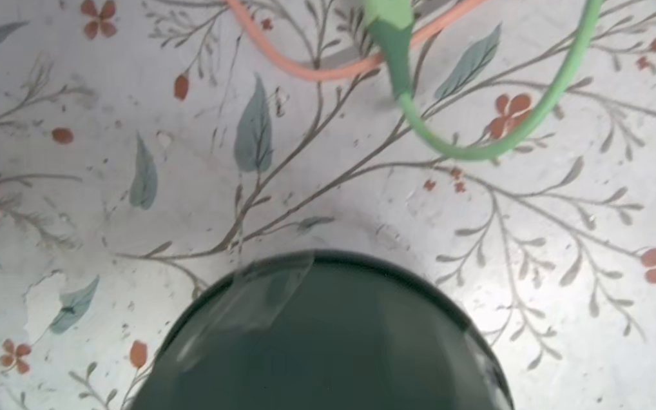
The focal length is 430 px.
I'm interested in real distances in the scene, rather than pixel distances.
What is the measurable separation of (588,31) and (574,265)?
0.072 meters

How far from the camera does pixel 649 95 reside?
5.56 inches

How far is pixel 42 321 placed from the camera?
6.73 inches

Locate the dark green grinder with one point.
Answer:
[309, 408]

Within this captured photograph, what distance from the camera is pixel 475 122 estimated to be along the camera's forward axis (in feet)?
0.479

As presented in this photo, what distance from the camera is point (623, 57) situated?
14.0 cm

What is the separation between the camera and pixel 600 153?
0.145 metres

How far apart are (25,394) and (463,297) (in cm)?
18.2

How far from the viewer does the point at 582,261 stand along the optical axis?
15.0cm

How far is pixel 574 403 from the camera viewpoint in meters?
0.158

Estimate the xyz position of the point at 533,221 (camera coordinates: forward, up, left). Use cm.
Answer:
(15.0, -0.6, -7.0)

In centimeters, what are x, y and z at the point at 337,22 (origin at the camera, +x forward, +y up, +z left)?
(14.5, 5.6, -0.3)

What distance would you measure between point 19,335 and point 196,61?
12.8 centimetres

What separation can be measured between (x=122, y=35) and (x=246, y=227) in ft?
0.247

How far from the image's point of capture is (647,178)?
0.145 m

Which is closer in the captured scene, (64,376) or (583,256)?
(583,256)
